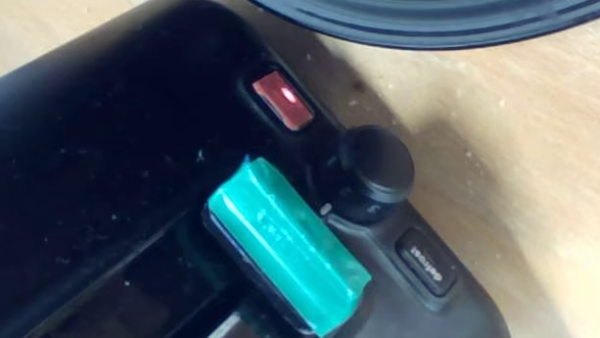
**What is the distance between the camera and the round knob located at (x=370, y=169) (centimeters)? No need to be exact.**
27 cm

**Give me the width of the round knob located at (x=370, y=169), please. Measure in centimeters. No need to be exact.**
3 cm

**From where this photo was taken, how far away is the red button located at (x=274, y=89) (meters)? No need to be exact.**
0.29 m

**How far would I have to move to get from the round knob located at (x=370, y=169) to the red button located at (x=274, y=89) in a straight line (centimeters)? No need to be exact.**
5 cm

